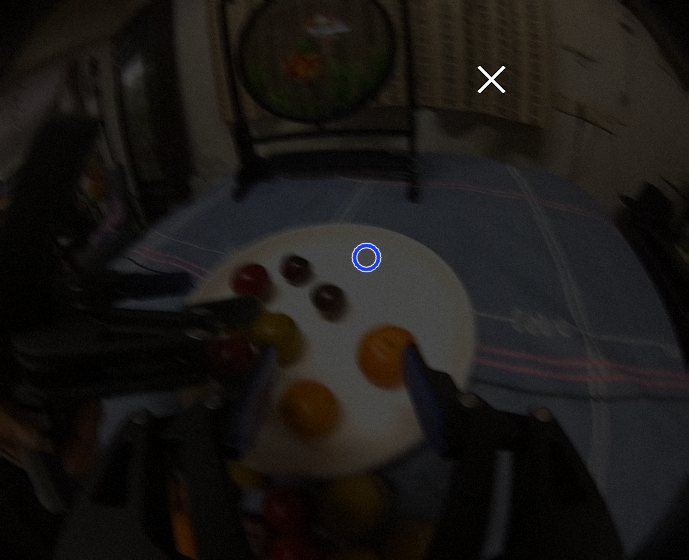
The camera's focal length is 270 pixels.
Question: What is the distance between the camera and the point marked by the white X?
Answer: 57.3 centimetres

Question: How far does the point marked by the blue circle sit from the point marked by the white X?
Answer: 84.7 centimetres

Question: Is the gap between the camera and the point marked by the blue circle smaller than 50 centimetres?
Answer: yes

